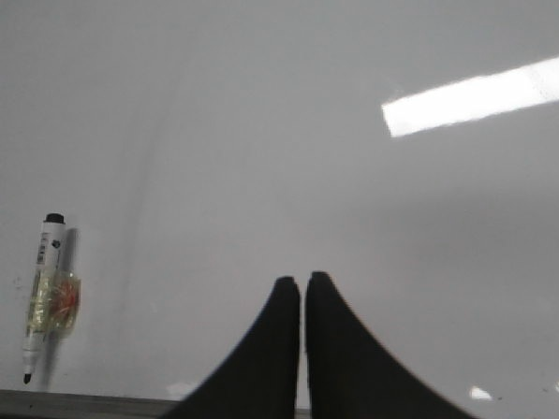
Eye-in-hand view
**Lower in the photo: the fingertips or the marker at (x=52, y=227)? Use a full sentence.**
The fingertips are lower in the photo.

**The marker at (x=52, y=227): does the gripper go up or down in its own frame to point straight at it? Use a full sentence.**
For pointing at the marker at (x=52, y=227), the required vertical shift in the gripper's frame is down.

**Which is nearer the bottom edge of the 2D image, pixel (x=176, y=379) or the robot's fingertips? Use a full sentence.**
Pixel (x=176, y=379) is nearer the bottom of the 2D image than the robot's fingertips.

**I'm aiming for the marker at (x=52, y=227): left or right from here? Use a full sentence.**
Compared with the jaws, the marker at (x=52, y=227) is off to the left.

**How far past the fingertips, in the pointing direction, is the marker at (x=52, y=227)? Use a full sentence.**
In the pointing direction, the distance still to close between the jaws and the marker at (x=52, y=227) is 22.1 centimeters.

